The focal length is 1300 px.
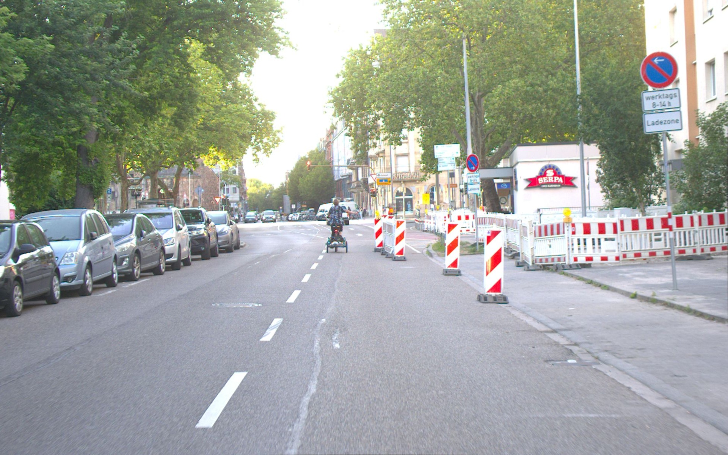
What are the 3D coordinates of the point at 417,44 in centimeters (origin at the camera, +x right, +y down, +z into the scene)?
(341, -1083, 7958)

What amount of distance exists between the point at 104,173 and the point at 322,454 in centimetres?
4070

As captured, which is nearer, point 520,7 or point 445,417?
point 445,417

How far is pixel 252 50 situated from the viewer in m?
45.5

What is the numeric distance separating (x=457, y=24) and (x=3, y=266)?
193 ft

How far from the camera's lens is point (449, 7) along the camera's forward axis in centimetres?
7284

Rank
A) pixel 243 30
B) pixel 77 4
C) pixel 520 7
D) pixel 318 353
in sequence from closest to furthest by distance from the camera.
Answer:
pixel 318 353, pixel 77 4, pixel 243 30, pixel 520 7

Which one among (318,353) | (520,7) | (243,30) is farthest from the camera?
(520,7)

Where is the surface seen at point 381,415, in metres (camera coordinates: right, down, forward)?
(0.15, 1.41, 9.54)

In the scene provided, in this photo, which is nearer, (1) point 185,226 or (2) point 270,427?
(2) point 270,427

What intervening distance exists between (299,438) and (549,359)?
5156 millimetres

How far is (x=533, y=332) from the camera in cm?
1584

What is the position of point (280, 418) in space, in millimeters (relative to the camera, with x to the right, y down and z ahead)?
(-585, 1391, 9303)

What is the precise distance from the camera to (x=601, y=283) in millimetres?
24144

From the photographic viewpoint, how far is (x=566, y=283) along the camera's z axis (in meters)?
24.8

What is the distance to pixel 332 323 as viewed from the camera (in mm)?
17126

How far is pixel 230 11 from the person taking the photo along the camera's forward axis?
45.1m

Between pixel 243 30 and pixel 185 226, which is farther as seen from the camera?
pixel 243 30

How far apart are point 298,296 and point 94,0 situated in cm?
1597

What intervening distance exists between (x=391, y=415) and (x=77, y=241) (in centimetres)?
1513

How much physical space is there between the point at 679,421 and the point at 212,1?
41.0 meters

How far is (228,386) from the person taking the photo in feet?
36.5

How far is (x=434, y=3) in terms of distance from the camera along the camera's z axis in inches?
2919
